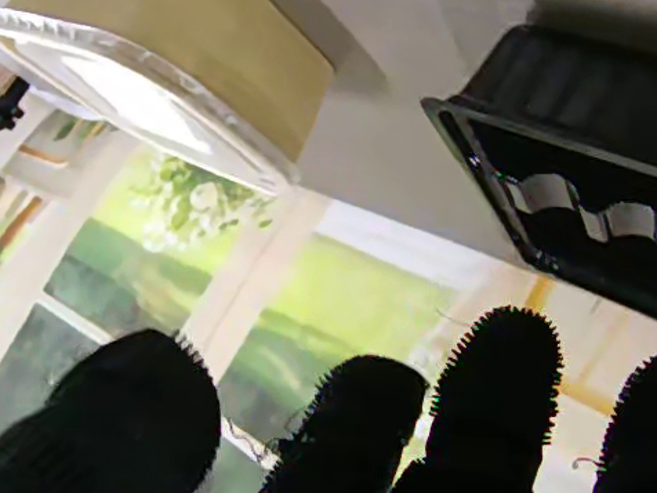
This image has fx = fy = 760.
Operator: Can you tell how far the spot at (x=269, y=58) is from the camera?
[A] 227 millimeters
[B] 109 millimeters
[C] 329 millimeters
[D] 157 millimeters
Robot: C
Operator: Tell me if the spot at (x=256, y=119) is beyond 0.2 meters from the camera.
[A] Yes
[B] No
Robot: A
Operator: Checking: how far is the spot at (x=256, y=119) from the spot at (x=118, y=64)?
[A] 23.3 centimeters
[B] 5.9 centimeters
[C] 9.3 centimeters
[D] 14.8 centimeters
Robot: B
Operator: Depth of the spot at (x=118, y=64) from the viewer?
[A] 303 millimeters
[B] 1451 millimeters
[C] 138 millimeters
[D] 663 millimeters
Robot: A
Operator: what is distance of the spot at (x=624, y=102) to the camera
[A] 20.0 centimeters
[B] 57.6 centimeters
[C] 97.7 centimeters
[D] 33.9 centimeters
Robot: A
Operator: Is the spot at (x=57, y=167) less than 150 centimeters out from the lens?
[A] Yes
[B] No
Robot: A
